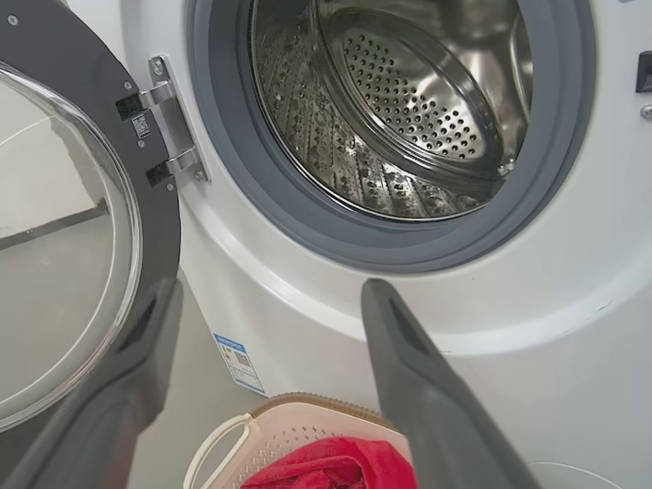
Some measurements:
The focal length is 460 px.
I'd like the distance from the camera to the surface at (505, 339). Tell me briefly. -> I'd estimate 37 centimetres.
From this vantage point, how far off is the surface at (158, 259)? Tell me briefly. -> That's 45 centimetres.
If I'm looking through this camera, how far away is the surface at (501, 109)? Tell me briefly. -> It's about 57 centimetres away.
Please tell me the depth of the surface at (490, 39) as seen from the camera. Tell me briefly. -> Estimated at 53 centimetres.
